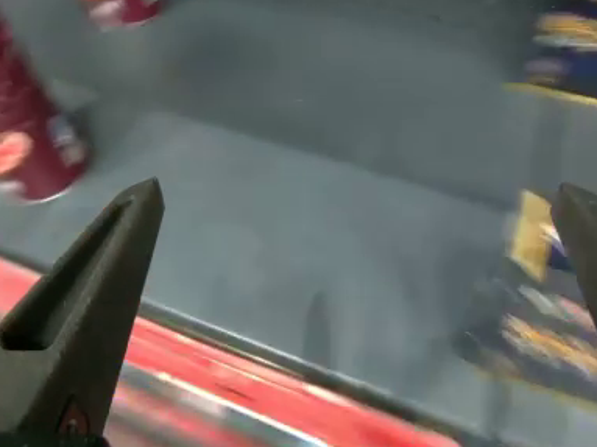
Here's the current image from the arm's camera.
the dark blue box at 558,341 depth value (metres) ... 0.211
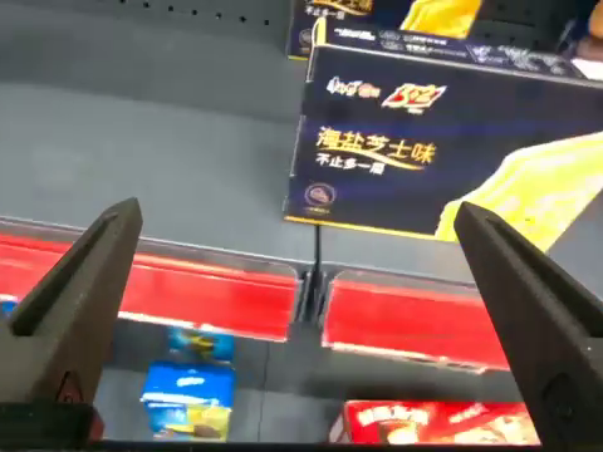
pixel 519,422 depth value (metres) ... 0.495
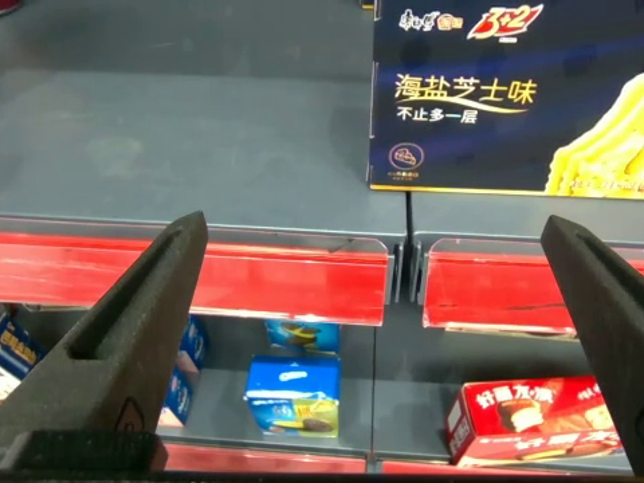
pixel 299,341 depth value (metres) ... 0.574
